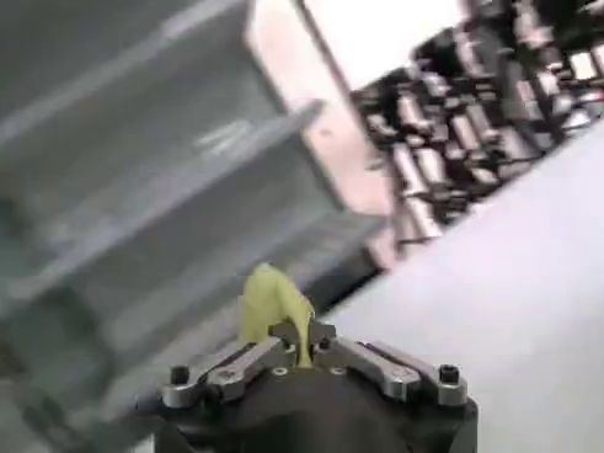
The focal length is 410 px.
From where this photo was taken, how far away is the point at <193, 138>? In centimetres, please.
136.5
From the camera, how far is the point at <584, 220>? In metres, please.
0.513
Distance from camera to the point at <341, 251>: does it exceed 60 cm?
yes
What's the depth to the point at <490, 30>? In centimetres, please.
144.0
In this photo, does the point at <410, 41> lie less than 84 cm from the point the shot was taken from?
no
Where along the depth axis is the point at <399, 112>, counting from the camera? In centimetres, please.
128.1
